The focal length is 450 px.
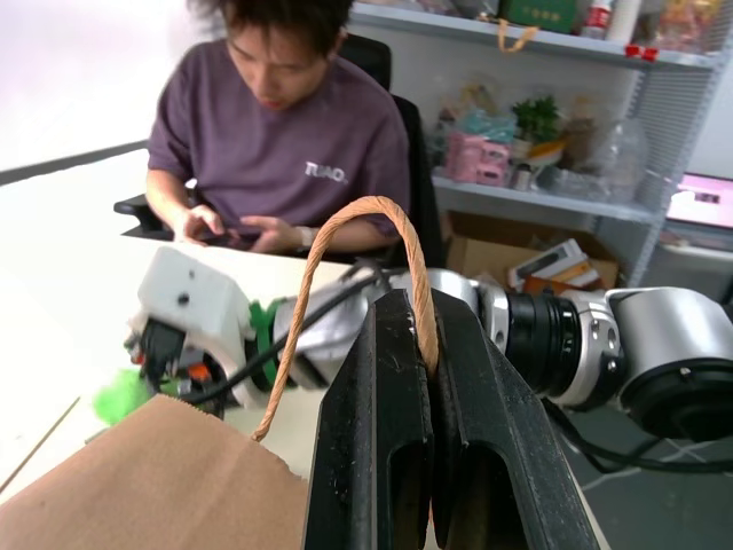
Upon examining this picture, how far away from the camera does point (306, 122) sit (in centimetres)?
90.5

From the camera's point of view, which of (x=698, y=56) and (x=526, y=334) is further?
(x=698, y=56)

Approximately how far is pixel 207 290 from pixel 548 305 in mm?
206

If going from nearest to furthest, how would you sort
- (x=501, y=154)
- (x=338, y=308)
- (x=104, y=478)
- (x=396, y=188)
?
(x=104, y=478), (x=338, y=308), (x=396, y=188), (x=501, y=154)

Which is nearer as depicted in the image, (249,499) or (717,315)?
(249,499)

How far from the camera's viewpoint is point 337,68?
91.1 cm

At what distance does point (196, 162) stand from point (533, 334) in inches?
33.64

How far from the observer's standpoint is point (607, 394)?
0.932ft

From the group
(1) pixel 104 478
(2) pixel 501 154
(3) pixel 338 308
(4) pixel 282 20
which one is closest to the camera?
(1) pixel 104 478

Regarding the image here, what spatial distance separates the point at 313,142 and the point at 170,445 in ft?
2.786

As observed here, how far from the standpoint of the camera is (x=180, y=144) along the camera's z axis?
94.8 cm

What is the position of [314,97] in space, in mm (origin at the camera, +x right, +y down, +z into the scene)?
(-104, -353, 898)

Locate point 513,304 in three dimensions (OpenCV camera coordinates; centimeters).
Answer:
(9.0, 1.8, 27.5)

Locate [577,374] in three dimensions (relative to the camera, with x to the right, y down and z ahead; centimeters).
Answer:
(13.0, 6.1, 27.6)

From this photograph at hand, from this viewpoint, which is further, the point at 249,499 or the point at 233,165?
the point at 233,165

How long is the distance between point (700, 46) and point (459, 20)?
0.669m

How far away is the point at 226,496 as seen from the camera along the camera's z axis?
11.8 cm

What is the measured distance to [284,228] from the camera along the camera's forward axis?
0.923 metres

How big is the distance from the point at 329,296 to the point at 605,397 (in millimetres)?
187

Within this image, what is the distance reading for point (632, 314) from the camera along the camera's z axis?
292 mm

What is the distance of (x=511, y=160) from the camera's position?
1.489 metres

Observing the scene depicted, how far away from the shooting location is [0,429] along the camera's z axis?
12.69 inches

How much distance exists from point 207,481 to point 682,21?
1606 millimetres
